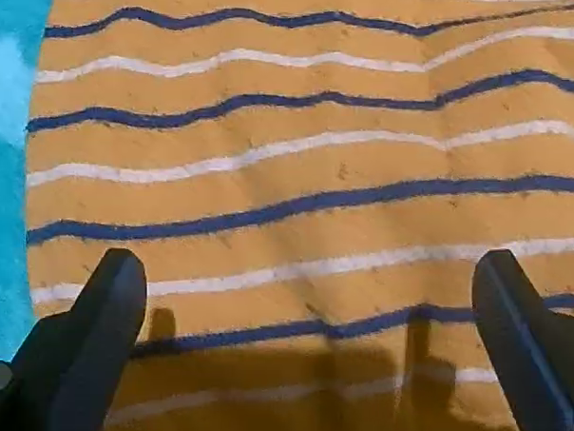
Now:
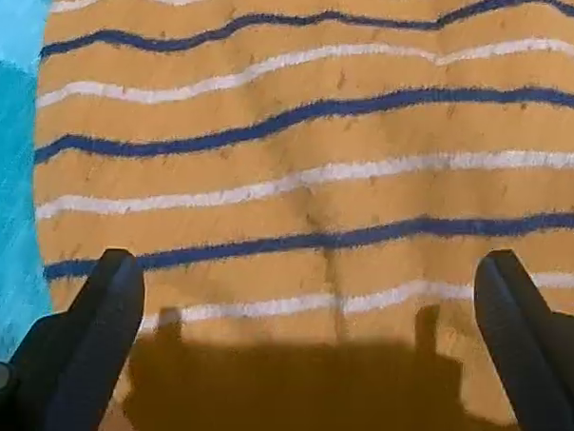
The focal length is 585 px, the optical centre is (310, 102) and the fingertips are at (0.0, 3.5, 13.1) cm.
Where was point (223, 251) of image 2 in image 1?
[225, 339]
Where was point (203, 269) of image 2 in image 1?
[205, 355]
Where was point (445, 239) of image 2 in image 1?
[446, 325]
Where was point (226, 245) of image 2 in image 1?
[227, 333]
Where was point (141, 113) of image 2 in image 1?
[135, 195]
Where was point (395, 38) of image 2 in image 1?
[395, 121]
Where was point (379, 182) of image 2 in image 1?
[380, 271]
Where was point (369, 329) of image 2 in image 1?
[368, 414]
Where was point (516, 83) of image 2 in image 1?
[517, 166]
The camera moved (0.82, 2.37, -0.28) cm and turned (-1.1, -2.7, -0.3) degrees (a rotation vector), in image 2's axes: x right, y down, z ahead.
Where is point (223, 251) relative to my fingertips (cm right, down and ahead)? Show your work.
In image 1: (225, 339)
Lens distortion: too large to triangulate
Depth ≈ 17.6 cm
Right of the camera = (x − centre x) × depth / focal length = (223 − 310) × 17.6 / 585 = -2.6 cm
Down from the camera = (y − centre y) × depth / focal length = (251 − 102) × 17.6 / 585 = 4.5 cm
Offset = (right, down, depth) − fingertips = (-2.6, 4.5, 17.6) − (0.0, 3.5, 13.1) = (-2.6, 1.0, 4.5) cm
Between the fingers? no
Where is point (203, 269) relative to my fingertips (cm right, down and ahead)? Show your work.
In image 1: (205, 355)
Lens distortion: too large to triangulate
Depth ≈ 17.4 cm
Right of the camera ≈ -3.3 cm
Down from the camera ≈ 5.2 cm
Offset = (right, down, depth) − fingertips = (-3.3, 5.2, 17.4) − (0.0, 3.5, 13.1) = (-3.3, 1.7, 4.3) cm
Between the fingers? no
